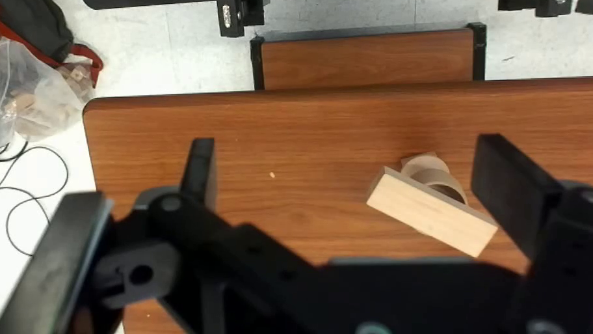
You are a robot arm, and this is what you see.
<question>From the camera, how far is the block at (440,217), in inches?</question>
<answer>13.9 in</answer>
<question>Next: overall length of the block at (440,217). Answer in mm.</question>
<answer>96 mm</answer>
